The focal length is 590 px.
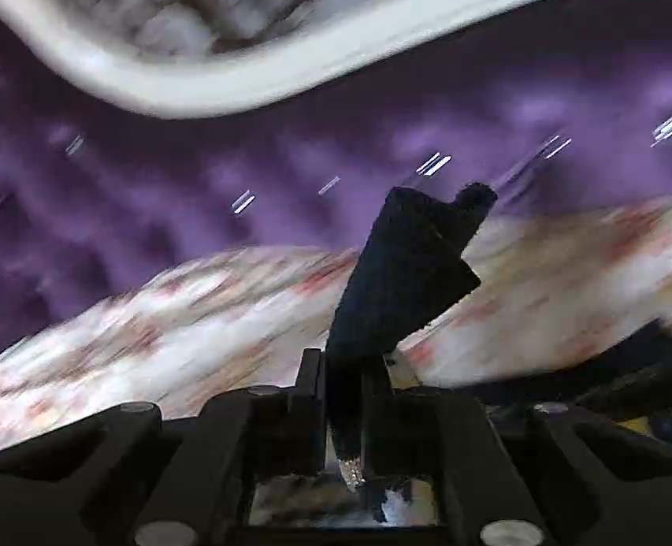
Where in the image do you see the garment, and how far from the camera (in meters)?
(405, 264), 0.128 meters

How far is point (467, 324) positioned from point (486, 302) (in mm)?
20

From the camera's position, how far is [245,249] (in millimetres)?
540

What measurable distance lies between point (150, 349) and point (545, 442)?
0.440 metres

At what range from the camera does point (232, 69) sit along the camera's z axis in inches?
18.71

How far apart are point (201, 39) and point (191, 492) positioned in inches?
19.36

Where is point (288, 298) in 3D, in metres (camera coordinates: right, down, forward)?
(-0.037, 0.020, 0.459)

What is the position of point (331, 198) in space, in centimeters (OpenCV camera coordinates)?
(-0.4, -6.1, 48.2)

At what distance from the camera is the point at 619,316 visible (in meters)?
0.312

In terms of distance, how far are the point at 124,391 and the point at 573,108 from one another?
398mm

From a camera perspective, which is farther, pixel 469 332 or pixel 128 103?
pixel 128 103

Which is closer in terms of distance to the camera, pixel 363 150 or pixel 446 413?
pixel 446 413

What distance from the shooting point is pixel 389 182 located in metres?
0.450

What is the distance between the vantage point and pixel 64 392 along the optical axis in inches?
18.73

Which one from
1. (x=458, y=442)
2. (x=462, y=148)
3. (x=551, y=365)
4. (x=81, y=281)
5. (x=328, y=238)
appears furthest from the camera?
(x=81, y=281)

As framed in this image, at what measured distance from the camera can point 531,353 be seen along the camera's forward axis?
32.3 centimetres

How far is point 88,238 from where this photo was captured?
57.8 centimetres

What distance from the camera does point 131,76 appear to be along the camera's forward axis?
0.505 m
